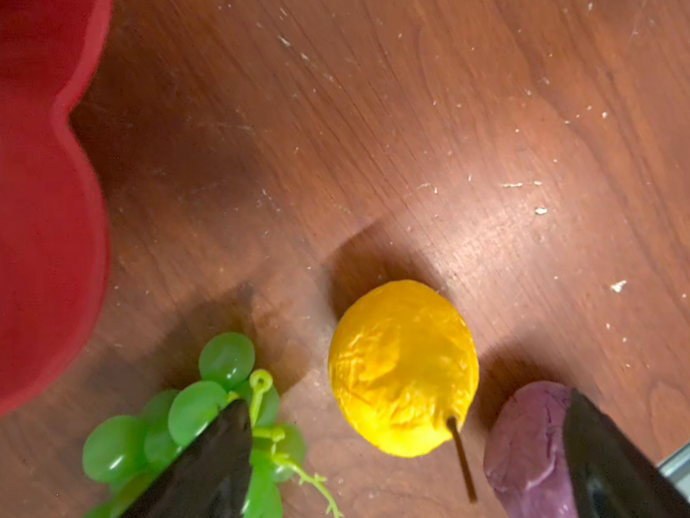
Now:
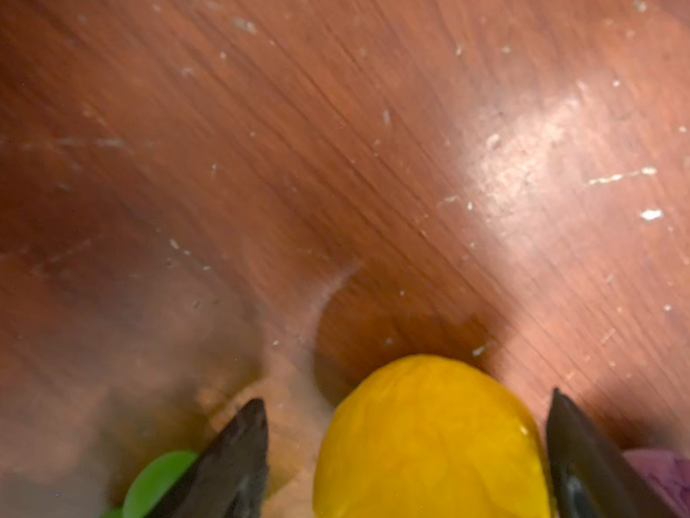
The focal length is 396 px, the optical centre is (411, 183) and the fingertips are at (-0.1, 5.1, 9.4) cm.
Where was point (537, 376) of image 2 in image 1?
[473, 318]
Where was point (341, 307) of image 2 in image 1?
[353, 248]
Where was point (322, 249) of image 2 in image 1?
[348, 206]
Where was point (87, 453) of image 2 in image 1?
[166, 337]
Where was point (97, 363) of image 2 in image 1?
[195, 267]
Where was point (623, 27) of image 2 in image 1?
[519, 101]
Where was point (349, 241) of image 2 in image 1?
[364, 204]
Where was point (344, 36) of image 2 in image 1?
[377, 88]
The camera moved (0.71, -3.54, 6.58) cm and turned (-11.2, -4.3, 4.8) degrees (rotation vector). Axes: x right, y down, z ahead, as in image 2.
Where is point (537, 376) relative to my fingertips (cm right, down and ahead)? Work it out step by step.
Same point in image 1: (473, 318)
Lens distortion: small
With the camera's turn undone = (473, 318) rotated by (11.2, 4.3, -4.8) degrees = (508, 231)
Shift in y = 231 - 376 = -145 px
Pixels from centre = 231 - 183 = 48 px
Depth = (focal length · move down - pixels from centre · move ahead) / shift = (396 · (-3.54) - 48 · 6.58) / (-145) = (-1401.84 - 315.84) / (-145) = -1717.68 / (-145) = 11.8 cm
Right of the camera ≈ 3.8 cm
Down from the camera ≈ 5.4 cm
Offset = (right, down, depth) - fingertips = (3.8, 5.4, 11.8) - (-0.1, 5.1, 9.4) = (3.9, 0.3, 2.4) cm
Between the fingers? no
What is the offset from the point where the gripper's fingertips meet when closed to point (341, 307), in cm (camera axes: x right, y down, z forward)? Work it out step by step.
Same point in image 1: (353, 248)
Lens distortion: small
With the camera's turn undone = (353, 248) rotated by (11.2, 4.3, -4.8) degrees = (386, 173)
Shift in y = 173 - 307 = -134 px
Pixels from centre = 173 - 183 = -10 px
Depth = (focal length · move down - pixels from centre · move ahead) / shift = (396 · (-3.54) - (-10) · 6.58) / (-134) = (-1401.84 - (-65.8)) / (-134) = -1336.04 / (-134) = 10.0 cm
Right of the camera ≈ -1.8 cm
Down from the camera ≈ 2.9 cm
Offset = (right, down, depth) - fingertips = (-1.8, 2.9, 10.0) - (-0.1, 5.1, 9.4) = (-1.7, -2.2, 0.6) cm
Between the fingers? maybe
